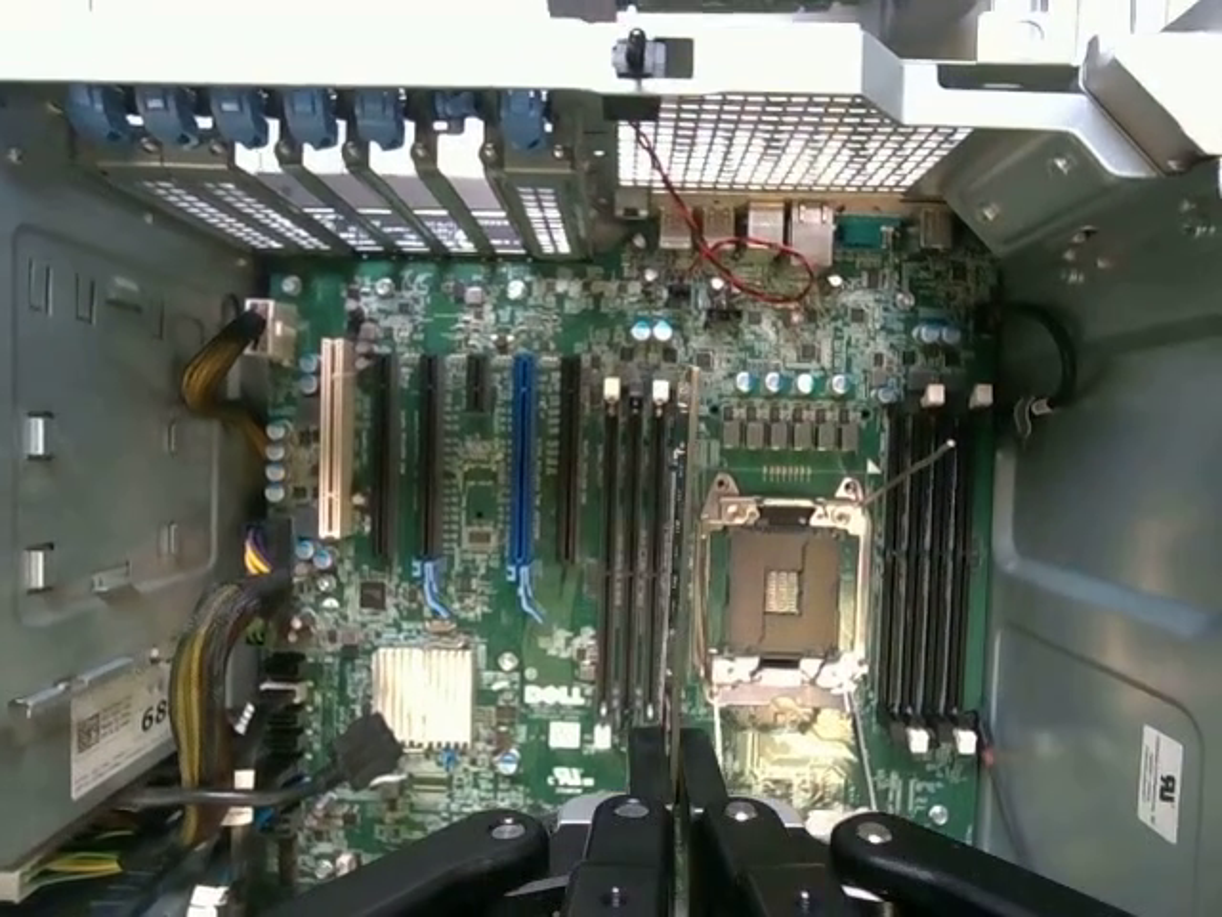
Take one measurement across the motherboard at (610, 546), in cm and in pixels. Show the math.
Actual size ≈ 30.7 cm
Edge pixels: (294, 567), (987, 521)
Size in pixels = √((987 − 294)² + (567 − 521)²) = 695 px
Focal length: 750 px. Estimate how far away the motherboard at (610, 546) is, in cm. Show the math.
Distance from the camera = focal length × actual size ÷ size in pixels = 750 × 30.7 ÷ 695 = 33.1 cm
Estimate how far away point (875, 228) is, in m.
0.32
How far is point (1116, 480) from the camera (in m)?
0.25
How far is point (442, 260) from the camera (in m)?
0.33
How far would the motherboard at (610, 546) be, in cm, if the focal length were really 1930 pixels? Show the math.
Distance from the camera = focal length × actual size ÷ size in pixels = 1930 × 30.7 ÷ 695 = 85.3 cm
